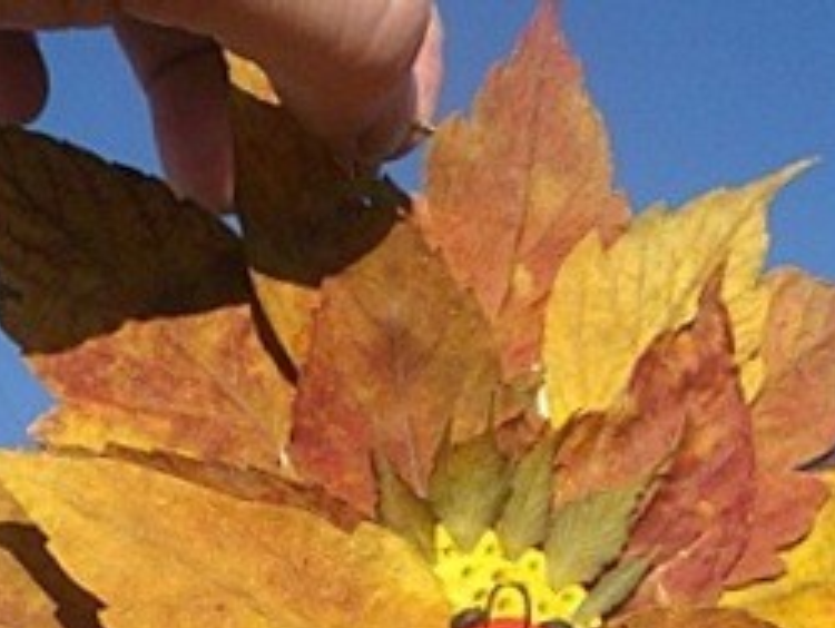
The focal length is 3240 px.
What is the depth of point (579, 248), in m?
0.63
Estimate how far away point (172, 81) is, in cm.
68.9
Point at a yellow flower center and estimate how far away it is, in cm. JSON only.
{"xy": [502, 582], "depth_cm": 60.7}
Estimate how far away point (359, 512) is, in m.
0.61
